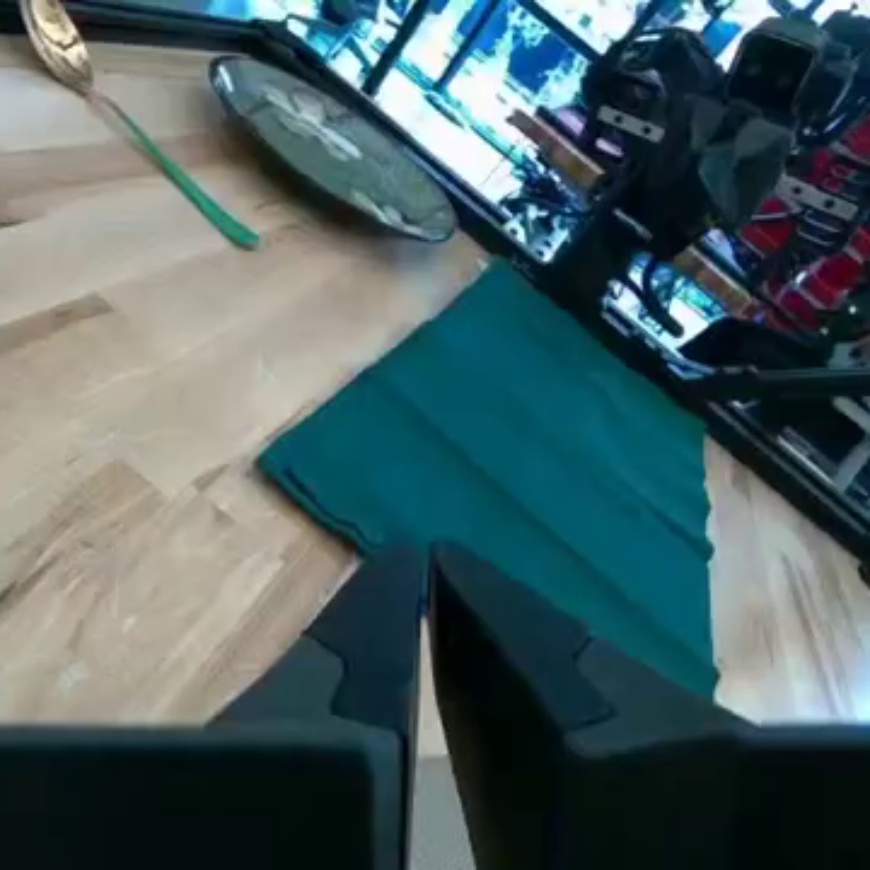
**Which direction and how far sideways to align the fingertips with the green cloth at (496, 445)?**
Right: 6.6 cm

**If we only count the gripper's forward direction, how far is the green cloth from the fingertips?**
Approximately 32.2 cm

